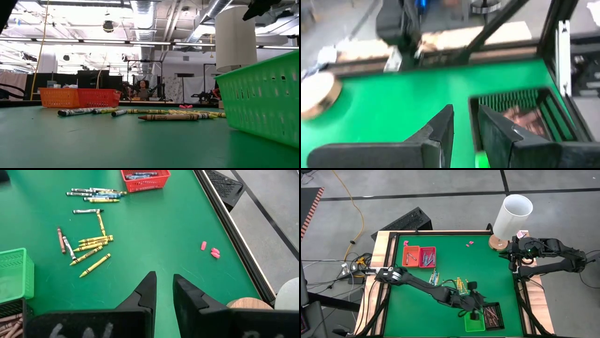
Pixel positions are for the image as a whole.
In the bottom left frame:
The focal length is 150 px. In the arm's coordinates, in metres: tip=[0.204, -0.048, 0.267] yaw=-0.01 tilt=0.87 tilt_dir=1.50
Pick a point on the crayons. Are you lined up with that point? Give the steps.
Crayons: pixel (91, 243)
Going straight down, the gripper lands at: (147, 317)
Gap right in the image ~ -0.157 m
Gap up in the image ~ 0.181 m
Image right, in the arm's axes = (cos(yaw), sin(yaw)) = (cos(-0.01), sin(-0.01)) = (1.000, -0.010)
Image up, in the arm's axes = (-sin(yaw), cos(yaw)) = (0.010, 1.000)
Move = gap right * image right + gap up * image up = -0.157 * (1.000, -0.010) + 0.181 * (0.010, 1.000) = (-0.155, 0.183) m
Goal = tip + move = (0.204, -0.048) + (-0.155, 0.183) = (0.049, 0.135) m
Distance to move = sqrt((-0.155)**2 + 0.183**2) = 0.240 m
Lined up (within 0.02 m)? 0.240 >= 0.02, so no
